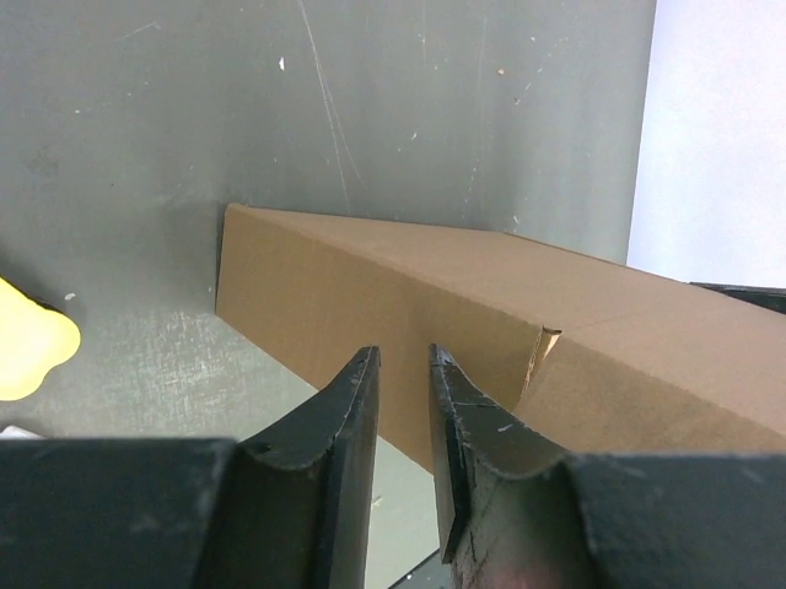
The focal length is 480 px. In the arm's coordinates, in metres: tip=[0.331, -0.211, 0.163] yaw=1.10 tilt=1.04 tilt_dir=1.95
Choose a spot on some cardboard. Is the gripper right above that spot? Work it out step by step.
Cardboard: pixel (612, 356)
Going straight down, the gripper lands at: (194, 302)
Gap right in the picture ~ 0.016 m
Gap up in the picture ~ 0.008 m, ignoring height (the point only appears below the landing spot because of the viewpoint)
Picture right, in the arm's axes = (cos(yaw), sin(yaw)) = (cos(1.10), sin(1.10)) = (0.454, 0.891)
Picture up, in the arm's axes = (-sin(yaw), cos(yaw)) = (-0.891, 0.454)
Move = gap right * picture right + gap up * picture up = 0.016 * (0.454, 0.891) + 0.008 * (-0.891, 0.454) = (0.000, 0.018) m
New position = tip + move = (0.331, -0.211) + (0.000, 0.018) = (0.331, -0.193) m
Length of the move = sqrt(0.000**2 + 0.018**2) = 0.018 m
Lined up (within 0.02 m)? 0.018 < 0.02, so yes
